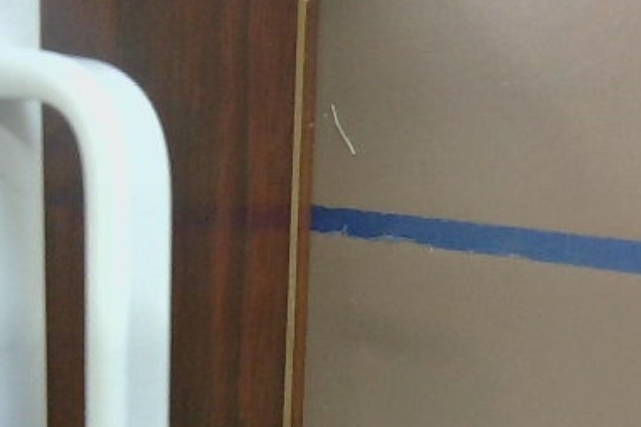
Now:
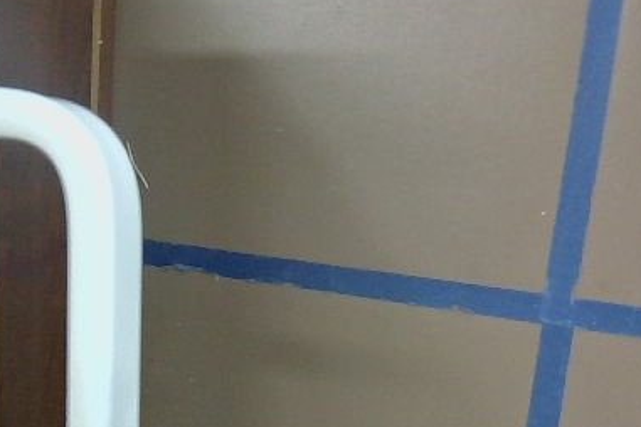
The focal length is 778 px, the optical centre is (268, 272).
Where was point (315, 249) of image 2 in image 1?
[546, 216]
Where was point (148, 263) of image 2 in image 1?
[352, 234]
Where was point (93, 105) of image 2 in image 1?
[299, 64]
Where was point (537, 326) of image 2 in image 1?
out of view
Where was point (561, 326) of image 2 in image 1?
out of view
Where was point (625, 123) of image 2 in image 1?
out of view
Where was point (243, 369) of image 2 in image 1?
[459, 348]
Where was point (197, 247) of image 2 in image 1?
[409, 216]
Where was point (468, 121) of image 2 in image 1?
out of view
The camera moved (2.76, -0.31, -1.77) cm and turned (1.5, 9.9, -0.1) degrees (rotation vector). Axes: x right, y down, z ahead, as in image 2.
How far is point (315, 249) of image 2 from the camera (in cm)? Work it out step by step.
Match in image 1: (546, 216)
Lens distortion: small
Without the rotation = (546, 216) rotated by (-1.5, -9.9, 0.1) degrees = (402, 239)
Disparity in x = 402 − 315 = 87 px
Pixels from centre = 402 − 268 = 134 px
Depth = (focal length × move right − pixels from centre × move ahead) / disparity = (778 × 2.76 − 134 × (-1.77)) / 87 = (2147.28 − (-237.18)) / 87 = 2384.46 / 87 = 27.4 cm
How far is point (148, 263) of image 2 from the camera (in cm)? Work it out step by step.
Match in image 1: (352, 234)
Lens distortion: small
Without the rotation = (352, 234) rotated by (-1.5, -9.9, 0.1) degrees = (217, 255)
Disparity in x = 217 − 148 = 69 px
Pixels from centre = 217 − 268 = -51 px
Depth = (focal length × move right − pixels from centre × move ahead) / disparity = (778 × 2.76 − (-51) × (-1.77)) / 69 = (2147.28 − 90.27) / 69 = 2057.01 / 69 = 29.8 cm
